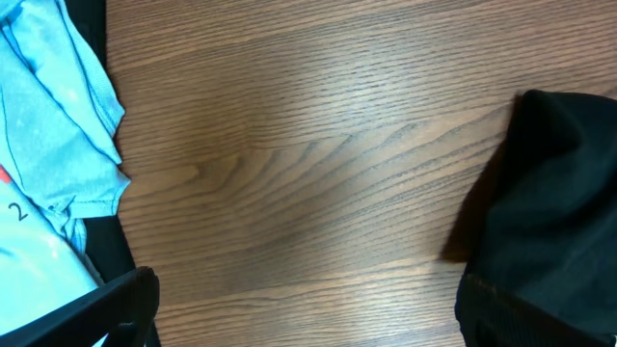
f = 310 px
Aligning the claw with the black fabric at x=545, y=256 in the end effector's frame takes 17.7 cm right and 8.6 cm down.
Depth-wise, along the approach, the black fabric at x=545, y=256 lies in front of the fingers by 11.1 cm.
